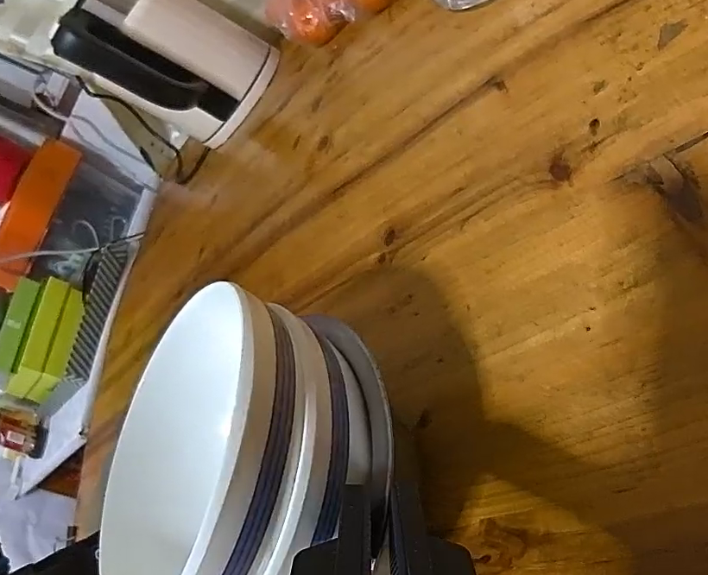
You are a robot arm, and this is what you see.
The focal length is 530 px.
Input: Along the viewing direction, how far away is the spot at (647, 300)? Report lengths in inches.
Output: 5.3
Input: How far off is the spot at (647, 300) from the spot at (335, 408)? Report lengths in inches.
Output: 3.7
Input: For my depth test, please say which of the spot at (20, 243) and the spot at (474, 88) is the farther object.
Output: spot at (20, 243)
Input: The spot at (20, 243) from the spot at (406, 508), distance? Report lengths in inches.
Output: 33.9
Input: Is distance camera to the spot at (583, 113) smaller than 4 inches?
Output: no
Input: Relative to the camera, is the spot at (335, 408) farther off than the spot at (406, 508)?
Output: yes
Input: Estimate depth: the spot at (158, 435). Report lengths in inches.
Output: 7.1
